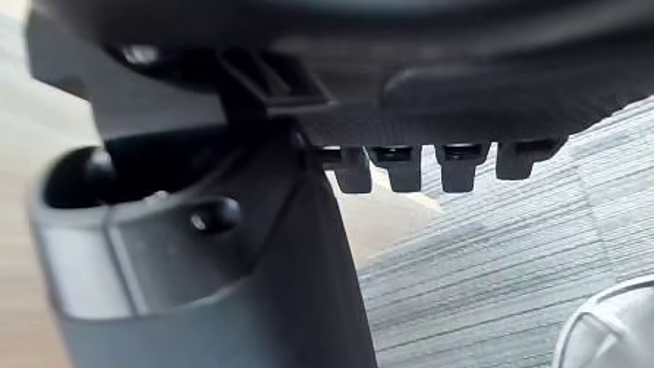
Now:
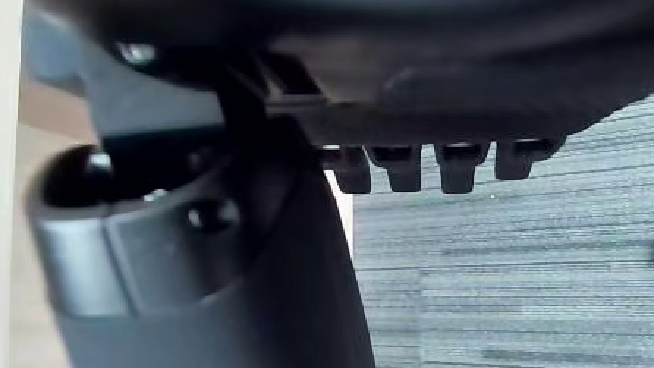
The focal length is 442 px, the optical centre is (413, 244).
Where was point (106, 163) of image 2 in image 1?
on the gripper
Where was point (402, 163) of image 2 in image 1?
on the gripper
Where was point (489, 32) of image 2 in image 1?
on the gripper
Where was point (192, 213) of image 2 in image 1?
on the gripper
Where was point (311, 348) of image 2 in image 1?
on the gripper
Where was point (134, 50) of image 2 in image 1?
on the gripper
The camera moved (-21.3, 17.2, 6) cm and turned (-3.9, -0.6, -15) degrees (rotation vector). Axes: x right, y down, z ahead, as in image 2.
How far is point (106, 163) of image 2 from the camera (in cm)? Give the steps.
In image 1: it moves with the camera, so can't triangulate
Depth ≈ 5.3 cm
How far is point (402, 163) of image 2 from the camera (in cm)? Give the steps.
In image 1: it moves with the camera, so can't triangulate
Depth ≈ 10.4 cm
